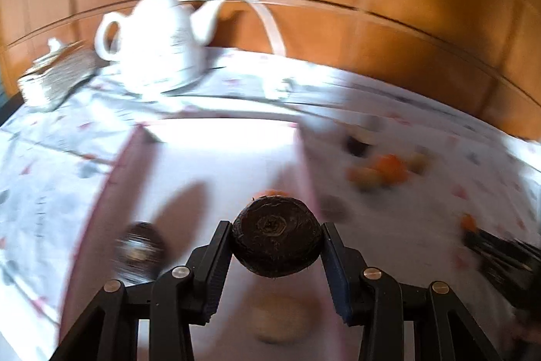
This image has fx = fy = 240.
<question>Does the dark brown round fruit at column 276, row 232 fall short of being as far from the camera as the white electric kettle?</question>
<answer>yes</answer>
<question>Switching this landscape shot to portrait by rotating it 90 degrees to the right, is the white electric kettle below or above the dark brown round fruit at column 276, row 232?</question>
<answer>above</answer>
<question>Is the white electric kettle most distant from the right or left edge of the photo?</question>
<answer>right</answer>
<question>For an observer way out past the dark brown round fruit at column 276, row 232 and the white electric kettle, facing the camera, which would be the background object, the dark brown round fruit at column 276, row 232 or the white electric kettle?</question>
<answer>the dark brown round fruit</answer>
